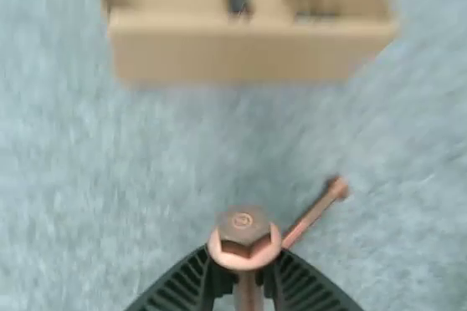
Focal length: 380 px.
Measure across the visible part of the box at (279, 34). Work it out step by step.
Physical size: about 18.2 cm
Edge pixels: (108, 34), (393, 34)
Size in pixels = 393 - 108 = 285 px
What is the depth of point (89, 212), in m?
0.242
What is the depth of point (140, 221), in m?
0.250
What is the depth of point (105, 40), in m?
0.270
